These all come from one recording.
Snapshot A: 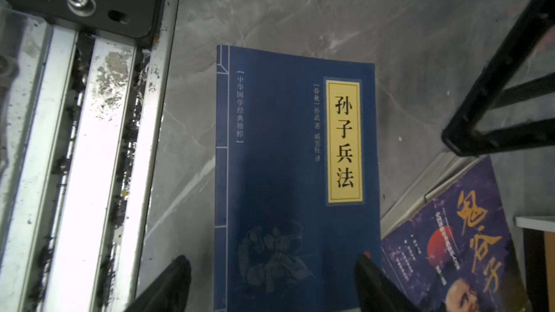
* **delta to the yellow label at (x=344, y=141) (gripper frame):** right 6.3 cm / up 1.3 cm / forward 9.2 cm
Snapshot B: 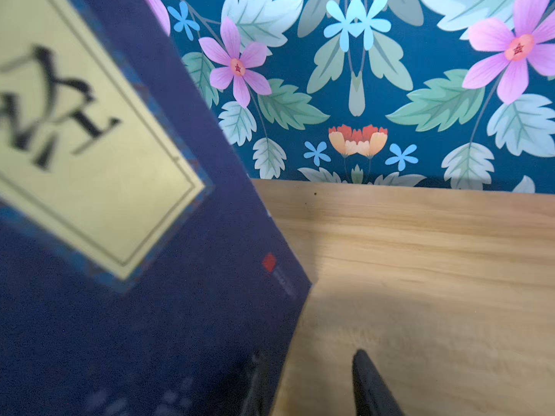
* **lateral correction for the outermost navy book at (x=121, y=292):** left
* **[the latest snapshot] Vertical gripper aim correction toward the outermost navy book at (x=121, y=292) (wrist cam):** up
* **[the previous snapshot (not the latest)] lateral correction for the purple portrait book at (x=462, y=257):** right
